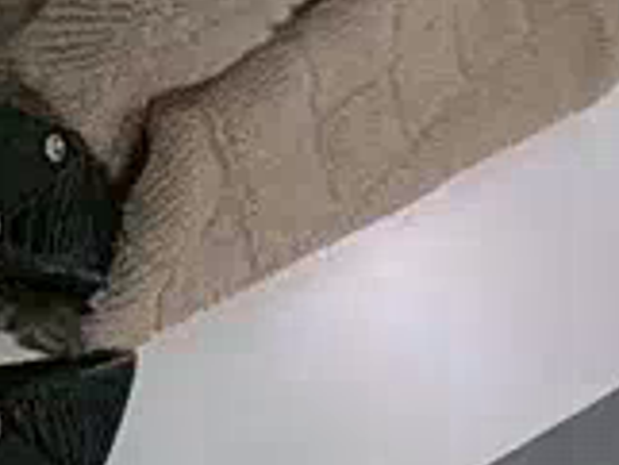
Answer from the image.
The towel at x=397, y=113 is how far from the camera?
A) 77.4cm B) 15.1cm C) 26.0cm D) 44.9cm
C
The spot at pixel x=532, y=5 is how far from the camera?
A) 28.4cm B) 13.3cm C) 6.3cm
A
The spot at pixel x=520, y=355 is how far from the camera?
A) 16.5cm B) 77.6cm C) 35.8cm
C
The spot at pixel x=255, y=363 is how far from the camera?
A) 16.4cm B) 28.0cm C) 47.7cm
B
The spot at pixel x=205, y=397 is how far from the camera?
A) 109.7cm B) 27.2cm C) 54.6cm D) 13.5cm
B
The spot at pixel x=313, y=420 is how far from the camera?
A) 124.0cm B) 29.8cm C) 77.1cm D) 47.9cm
B
